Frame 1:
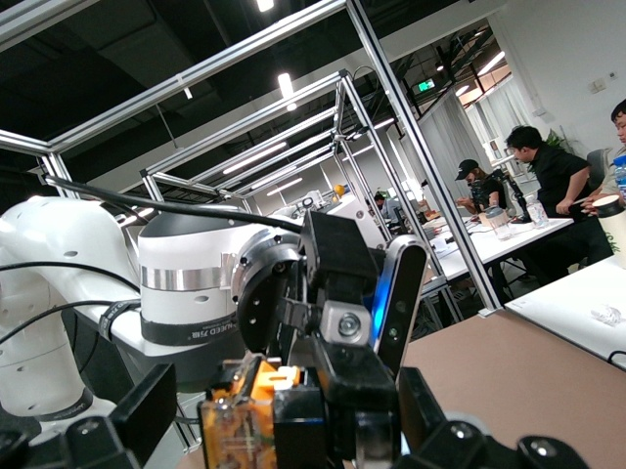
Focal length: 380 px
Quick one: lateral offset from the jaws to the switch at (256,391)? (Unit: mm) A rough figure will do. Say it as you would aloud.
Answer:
left: eleven millimetres
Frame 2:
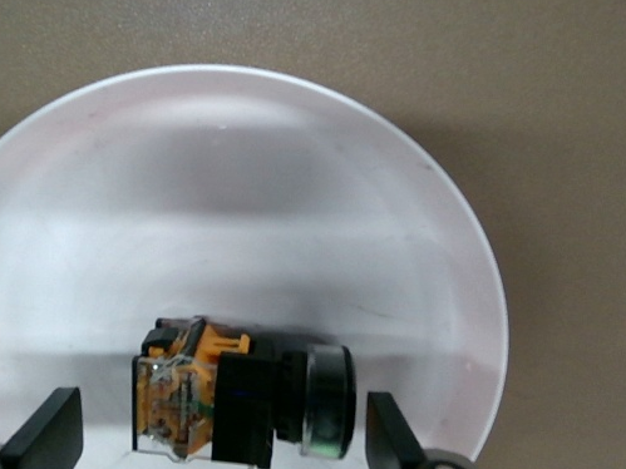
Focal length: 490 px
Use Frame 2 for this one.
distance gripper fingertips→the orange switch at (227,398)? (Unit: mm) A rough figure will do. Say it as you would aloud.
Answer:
twenty-two millimetres
